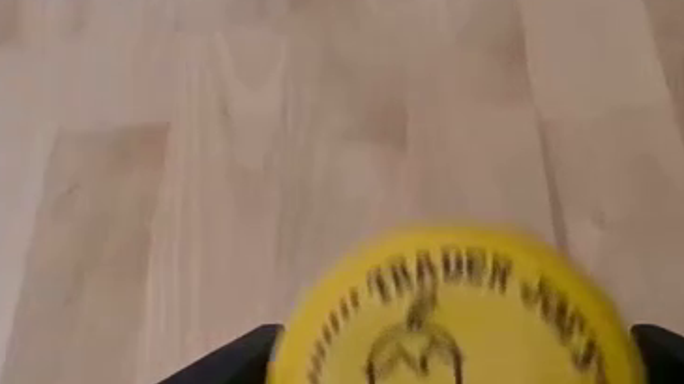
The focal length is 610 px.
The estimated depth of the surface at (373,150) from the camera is 0.222 m.
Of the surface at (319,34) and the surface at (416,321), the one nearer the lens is the surface at (416,321).
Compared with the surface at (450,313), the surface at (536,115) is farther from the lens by 0.143 m.
